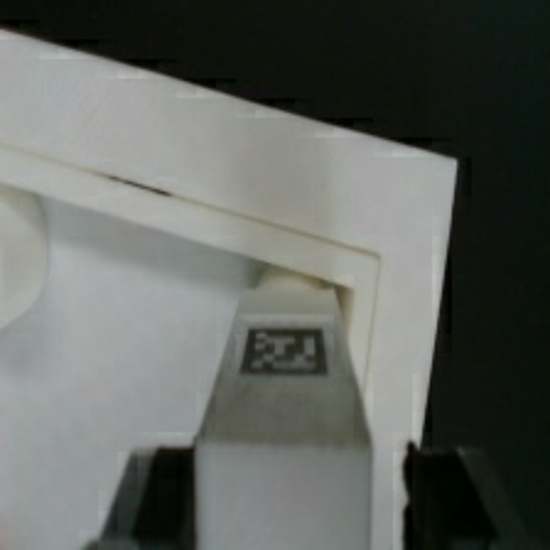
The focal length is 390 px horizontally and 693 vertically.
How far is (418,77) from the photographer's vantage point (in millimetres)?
145

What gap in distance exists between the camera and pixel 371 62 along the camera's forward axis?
14.5cm

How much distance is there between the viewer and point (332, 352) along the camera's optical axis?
3.33 inches

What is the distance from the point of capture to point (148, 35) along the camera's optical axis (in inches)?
5.79

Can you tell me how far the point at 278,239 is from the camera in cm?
12.6

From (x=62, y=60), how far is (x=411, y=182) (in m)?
0.112

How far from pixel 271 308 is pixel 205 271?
58 mm

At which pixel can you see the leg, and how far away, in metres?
[286,369], 0.079 metres

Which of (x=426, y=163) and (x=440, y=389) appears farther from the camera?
(x=440, y=389)

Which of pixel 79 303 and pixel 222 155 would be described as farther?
pixel 79 303

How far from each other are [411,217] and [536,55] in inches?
2.59

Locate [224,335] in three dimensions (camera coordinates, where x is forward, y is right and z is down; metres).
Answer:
(0.157, -0.022, 0.015)

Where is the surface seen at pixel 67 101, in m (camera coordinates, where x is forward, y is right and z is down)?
(0.124, -0.067, -0.030)

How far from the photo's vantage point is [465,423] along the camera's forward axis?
0.159 meters

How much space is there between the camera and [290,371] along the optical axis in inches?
3.08

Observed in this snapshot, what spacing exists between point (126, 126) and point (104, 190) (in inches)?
0.55

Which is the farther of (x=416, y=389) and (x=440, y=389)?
(x=440, y=389)

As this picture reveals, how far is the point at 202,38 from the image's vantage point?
0.147 m
